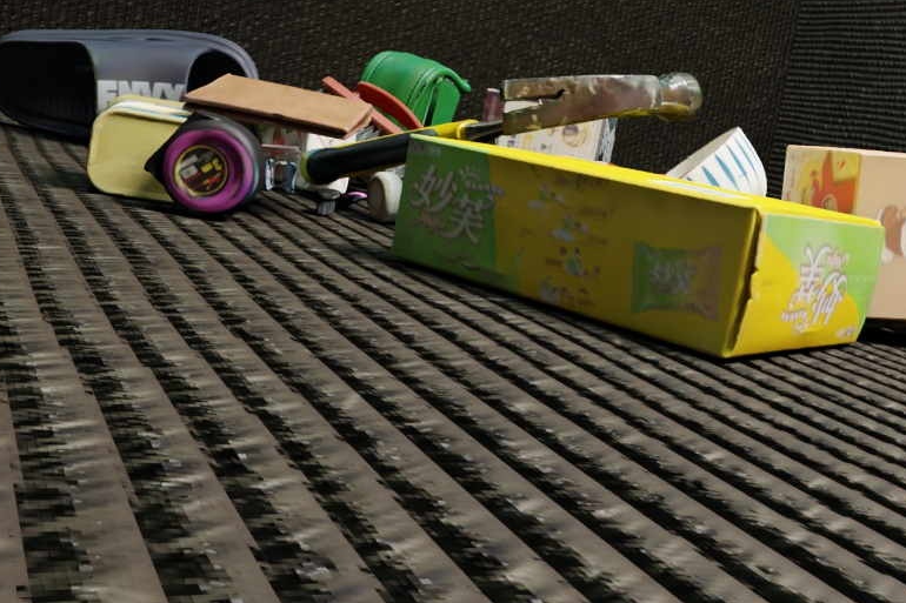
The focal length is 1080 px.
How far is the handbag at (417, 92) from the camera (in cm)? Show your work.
Edges: (371, 58), (453, 118)
Physical size ≈ 9.7 cm
Size in the image = √((453 - 371)² + (118 - 58)²) = 102 px
Distance = focal length · physical size / size in the image = 1080 · 9.7 / 102 = 102.7 cm
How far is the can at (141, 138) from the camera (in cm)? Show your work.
Edges: (146, 97), (126, 197)
Physical size ≈ 6.3 cm
Size in the image = √((146 - 126)² + (197 - 97)²) = 102 px
Distance = focal length · physical size / size in the image = 1080 · 6.3 / 102 = 66.7 cm
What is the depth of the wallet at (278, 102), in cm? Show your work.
Edges: (194, 89), (366, 124)
Physical size ≈ 11.2 cm
Size in the image = √((366 - 194)² + (124 - 89)²) = 176 px
Distance = focal length · physical size / size in the image = 1080 · 11.2 / 176 = 68.7 cm
